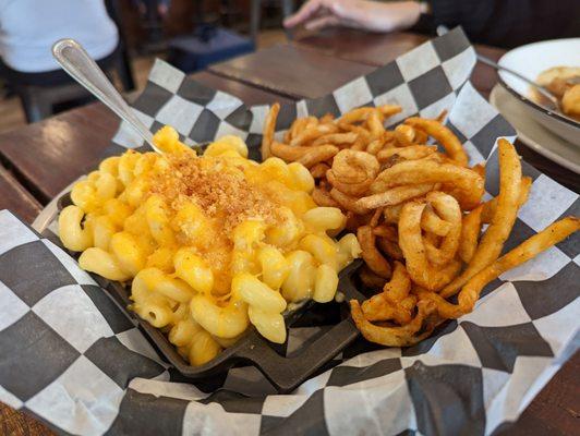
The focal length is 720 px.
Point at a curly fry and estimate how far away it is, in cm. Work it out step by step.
Position in the image: (498, 218)
Opposite edges: (450, 295), (515, 147)
Span in pixels = sqrt((515 - 450)^2 + (295 - 147)^2) = 162 px
Actual span: about 7.5 cm
Depth = focal length * actual span / span in pixels = 720 * 7.5 / 162 = 33.3 cm
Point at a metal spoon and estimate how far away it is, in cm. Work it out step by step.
Position in the image: (97, 83)
Opposite edges: (57, 41), (161, 152)
Span in pixels = sqrt((161 - 57)^2 + (152 - 41)^2) = 152 px
Actual span: about 8.5 cm
Depth = focal length * actual span / span in pixels = 720 * 8.5 / 152 = 40.3 cm
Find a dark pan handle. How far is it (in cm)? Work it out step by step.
Position in the image: (309, 354)
Opposite edges: (266, 376), (363, 299)
Span in pixels = sqrt((363 - 266)^2 + (376 - 299)^2) = 124 px
Actual span: about 5.5 cm
Depth = focal length * actual span / span in pixels = 720 * 5.5 / 124 = 31.9 cm
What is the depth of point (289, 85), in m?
0.57
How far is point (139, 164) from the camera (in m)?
0.38
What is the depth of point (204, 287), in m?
0.33
